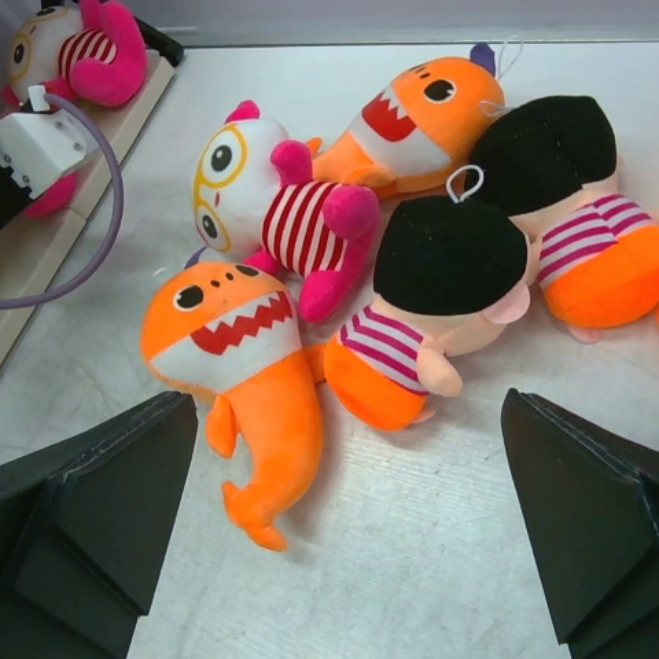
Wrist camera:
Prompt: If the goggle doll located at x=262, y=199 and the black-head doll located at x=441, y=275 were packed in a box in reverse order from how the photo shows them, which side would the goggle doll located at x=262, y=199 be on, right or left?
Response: right

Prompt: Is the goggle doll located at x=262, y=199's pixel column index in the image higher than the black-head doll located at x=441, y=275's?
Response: no

